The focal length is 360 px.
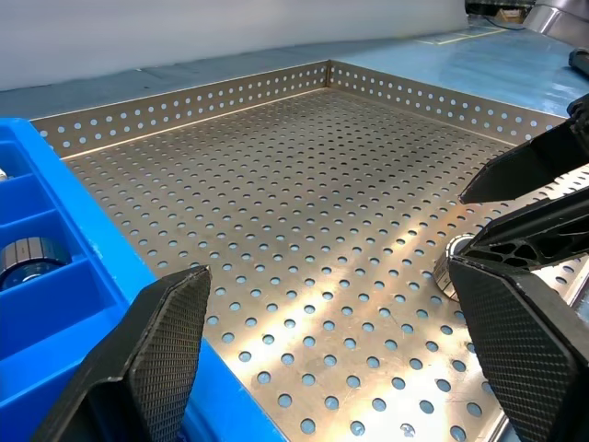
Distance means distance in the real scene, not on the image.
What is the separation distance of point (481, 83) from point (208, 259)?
0.559 meters

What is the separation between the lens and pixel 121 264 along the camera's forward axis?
0.478 ft

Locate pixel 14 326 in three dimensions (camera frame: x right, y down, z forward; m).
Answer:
(-0.123, 0.046, 0.157)

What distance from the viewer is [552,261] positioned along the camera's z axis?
0.493 ft

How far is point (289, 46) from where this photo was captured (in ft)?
2.471

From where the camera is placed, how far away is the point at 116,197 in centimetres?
29.0

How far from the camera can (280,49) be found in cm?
73.3

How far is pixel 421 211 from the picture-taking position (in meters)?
0.286

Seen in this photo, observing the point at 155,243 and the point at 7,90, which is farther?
the point at 7,90

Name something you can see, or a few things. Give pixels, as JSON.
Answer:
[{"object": "roller", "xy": [443, 273]}]

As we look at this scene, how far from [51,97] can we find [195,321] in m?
0.513

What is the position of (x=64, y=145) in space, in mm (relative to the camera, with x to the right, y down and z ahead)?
(-217, -73, 337)

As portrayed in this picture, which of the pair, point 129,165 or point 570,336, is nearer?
point 570,336

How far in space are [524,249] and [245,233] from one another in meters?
0.170

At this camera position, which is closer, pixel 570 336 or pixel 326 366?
pixel 570 336

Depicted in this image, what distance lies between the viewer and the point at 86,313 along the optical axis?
179mm

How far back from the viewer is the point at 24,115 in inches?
16.56

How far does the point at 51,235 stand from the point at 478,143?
0.402 meters
